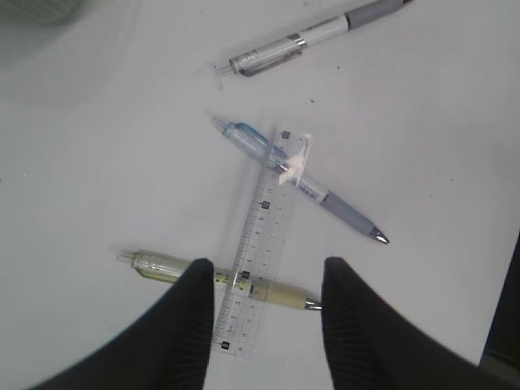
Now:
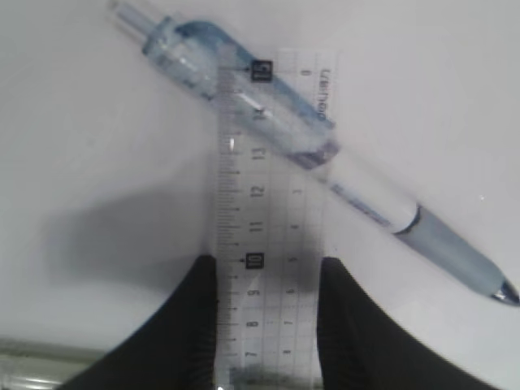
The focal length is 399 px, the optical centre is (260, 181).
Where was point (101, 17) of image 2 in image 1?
[209, 123]
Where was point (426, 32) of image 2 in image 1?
[323, 124]
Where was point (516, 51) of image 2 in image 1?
[360, 130]
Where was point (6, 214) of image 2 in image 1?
[170, 191]
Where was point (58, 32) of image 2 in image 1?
[196, 128]
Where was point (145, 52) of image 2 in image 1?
[223, 134]
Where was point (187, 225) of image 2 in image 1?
[234, 198]
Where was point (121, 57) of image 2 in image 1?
[215, 135]
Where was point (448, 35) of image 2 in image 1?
[331, 125]
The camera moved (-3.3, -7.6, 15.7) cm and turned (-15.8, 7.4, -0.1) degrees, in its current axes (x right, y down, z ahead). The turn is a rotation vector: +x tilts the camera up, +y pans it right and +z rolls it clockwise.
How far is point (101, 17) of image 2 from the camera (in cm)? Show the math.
In image 1: (209, 123)
Lens distortion: small
Without the rotation = (209, 123) rotated by (15.8, -7.4, 0.1) degrees = (149, -1)
Disparity in x = 149 - 101 = 48 px
Pixels from centre = 149 - 260 = -111 px
Depth = (focal length * move right - pixels from centre * move ahead) / disparity = (399 * (-3.3) - (-111) * 15.7) / 48 = (-1316.7 - (-1742.7)) / 48 = 426 / 48 = 8.9 cm
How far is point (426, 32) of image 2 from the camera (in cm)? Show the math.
In image 1: (323, 124)
Lens distortion: small
Without the rotation = (323, 124) rotated by (15.8, -7.4, 0.1) degrees = (274, 5)
Disparity in x = 274 - 426 = -152 px
Pixels from centre = 274 - 260 = 14 px
Depth = (focal length * move right - pixels from centre * move ahead) / disparity = (399 * (-3.3) - 14 * 15.7) / (-152) = (-1316.7 - 219.8) / (-152) = -1536.5 / (-152) = 10.1 cm
